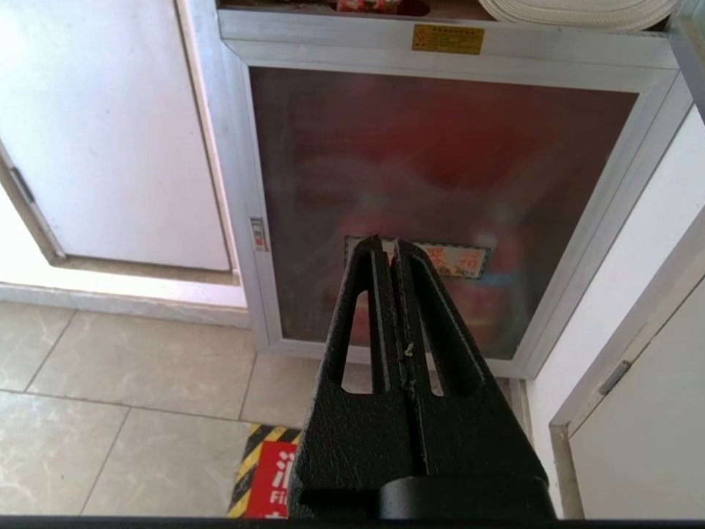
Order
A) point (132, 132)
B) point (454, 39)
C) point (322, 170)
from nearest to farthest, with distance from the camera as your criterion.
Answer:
point (454, 39), point (322, 170), point (132, 132)

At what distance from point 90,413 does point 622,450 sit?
1225mm

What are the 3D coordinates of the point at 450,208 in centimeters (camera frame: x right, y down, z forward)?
(17.2, -9.7, 83.6)

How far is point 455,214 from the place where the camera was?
84.3 centimetres

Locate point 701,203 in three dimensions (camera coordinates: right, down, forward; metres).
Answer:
(0.443, -0.077, 0.607)

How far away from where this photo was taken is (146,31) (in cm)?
89.1

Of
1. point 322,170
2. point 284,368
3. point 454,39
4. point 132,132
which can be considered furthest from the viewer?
point 284,368

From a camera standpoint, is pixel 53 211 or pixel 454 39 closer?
pixel 454 39

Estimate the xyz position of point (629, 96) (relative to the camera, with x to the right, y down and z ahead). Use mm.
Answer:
(386, -233, 666)

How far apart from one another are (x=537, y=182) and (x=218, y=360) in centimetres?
99.6

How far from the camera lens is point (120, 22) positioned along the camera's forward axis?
883 millimetres

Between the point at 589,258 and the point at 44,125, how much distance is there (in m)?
1.173

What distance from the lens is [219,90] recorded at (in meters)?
0.727

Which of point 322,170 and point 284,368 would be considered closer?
point 322,170

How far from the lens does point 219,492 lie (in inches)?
44.49

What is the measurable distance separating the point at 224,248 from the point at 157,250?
0.642ft

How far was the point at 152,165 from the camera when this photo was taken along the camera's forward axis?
3.643 feet

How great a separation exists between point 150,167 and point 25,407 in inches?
28.98

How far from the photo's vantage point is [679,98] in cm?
65.9

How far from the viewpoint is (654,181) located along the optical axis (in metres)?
0.729

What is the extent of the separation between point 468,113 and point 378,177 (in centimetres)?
17.8

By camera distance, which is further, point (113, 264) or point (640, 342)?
point (113, 264)

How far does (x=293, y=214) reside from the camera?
88.4 cm
